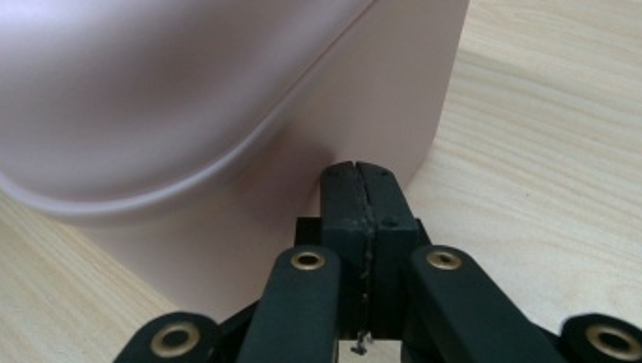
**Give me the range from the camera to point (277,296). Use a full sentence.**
The camera is separated from point (277,296) by 6.3 cm.

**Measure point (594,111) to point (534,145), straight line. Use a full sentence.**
From point (594,111) to point (534,145) it is 4.5 cm.

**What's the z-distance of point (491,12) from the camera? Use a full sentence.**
Point (491,12) sits 28.4 cm from the camera.

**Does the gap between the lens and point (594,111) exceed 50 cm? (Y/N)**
N

